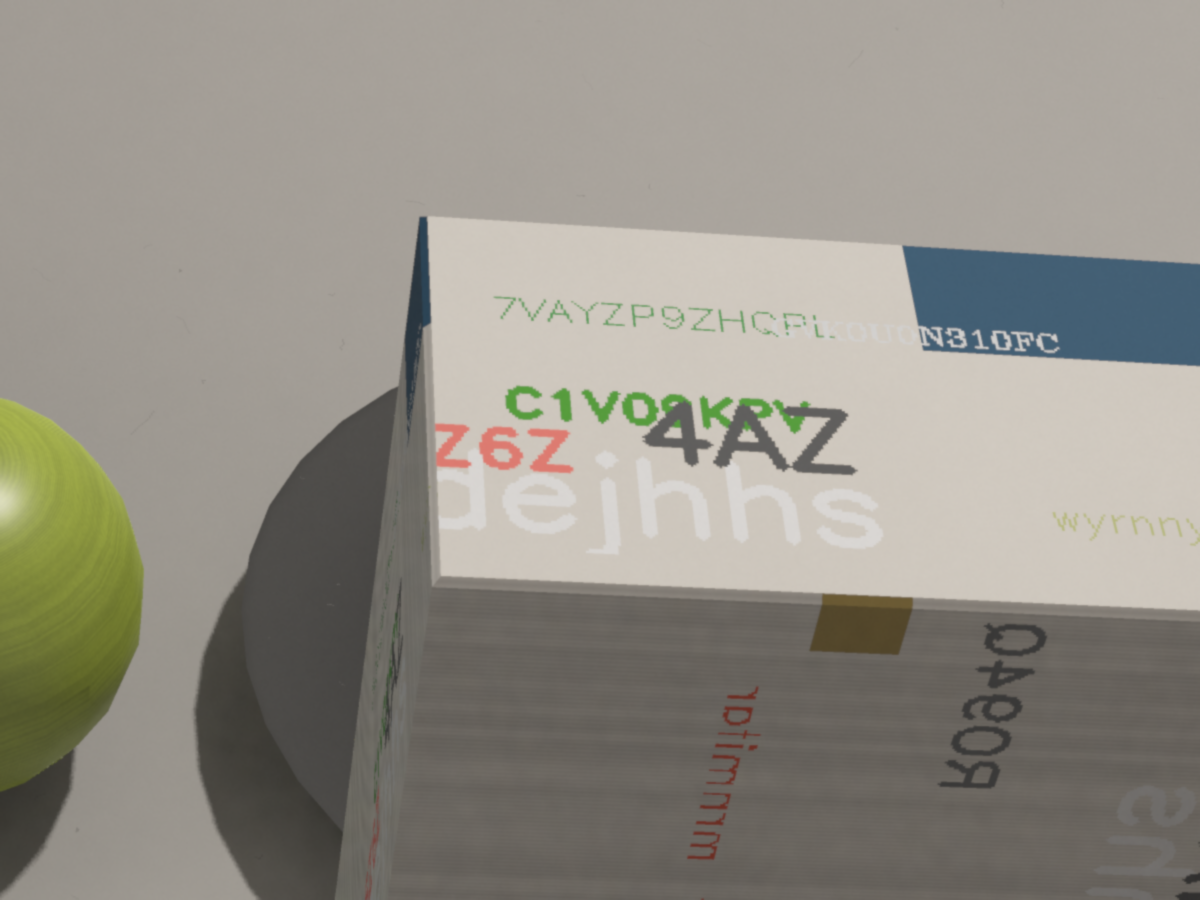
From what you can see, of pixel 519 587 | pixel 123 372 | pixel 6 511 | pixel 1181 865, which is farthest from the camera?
pixel 123 372

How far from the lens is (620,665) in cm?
31.1

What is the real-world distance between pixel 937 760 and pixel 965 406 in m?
0.037

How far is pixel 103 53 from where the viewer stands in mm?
795

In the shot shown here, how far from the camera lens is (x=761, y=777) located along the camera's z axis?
325mm

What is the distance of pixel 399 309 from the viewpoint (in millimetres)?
741

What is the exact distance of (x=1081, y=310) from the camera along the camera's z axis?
34.2 centimetres

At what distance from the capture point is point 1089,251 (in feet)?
2.598

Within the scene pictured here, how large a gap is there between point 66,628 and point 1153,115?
0.376 meters

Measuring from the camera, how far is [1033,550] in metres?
0.315

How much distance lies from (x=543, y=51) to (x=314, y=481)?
0.194m

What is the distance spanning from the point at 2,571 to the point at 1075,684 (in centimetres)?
30.1

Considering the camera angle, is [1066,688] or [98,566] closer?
[1066,688]

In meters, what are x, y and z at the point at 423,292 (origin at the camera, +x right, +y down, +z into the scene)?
(-0.019, -0.017, 0.331)

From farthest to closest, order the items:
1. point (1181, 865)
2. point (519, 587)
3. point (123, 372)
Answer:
point (123, 372)
point (1181, 865)
point (519, 587)

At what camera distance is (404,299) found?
0.744 meters

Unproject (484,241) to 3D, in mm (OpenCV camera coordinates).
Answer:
(-12, -22, 337)

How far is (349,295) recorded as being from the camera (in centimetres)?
74.3

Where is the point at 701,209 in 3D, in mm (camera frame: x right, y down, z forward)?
(25, -60, 783)

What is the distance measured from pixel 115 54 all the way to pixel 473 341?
0.491 meters

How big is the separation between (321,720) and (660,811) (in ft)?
1.004

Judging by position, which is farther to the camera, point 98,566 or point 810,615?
point 98,566

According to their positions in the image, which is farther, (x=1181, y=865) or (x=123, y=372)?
(x=123, y=372)
